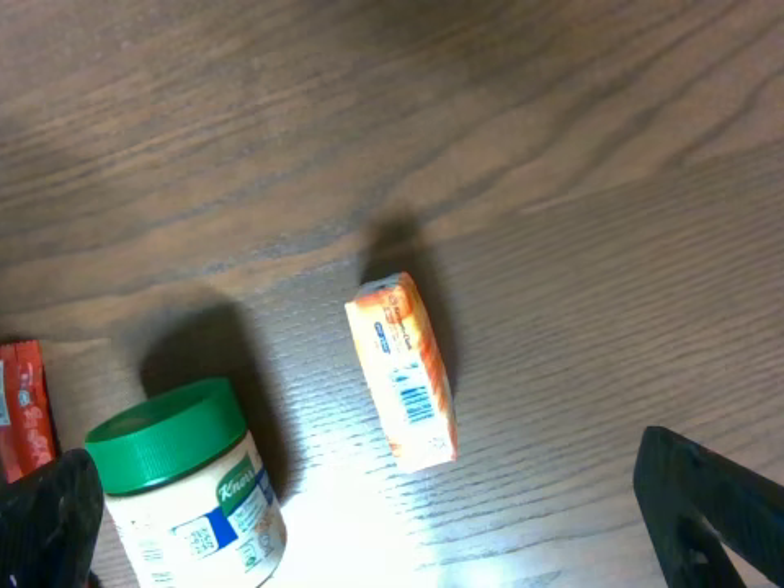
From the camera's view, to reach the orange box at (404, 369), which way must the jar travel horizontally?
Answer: right
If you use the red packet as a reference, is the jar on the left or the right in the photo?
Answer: right
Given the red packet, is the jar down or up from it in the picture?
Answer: down
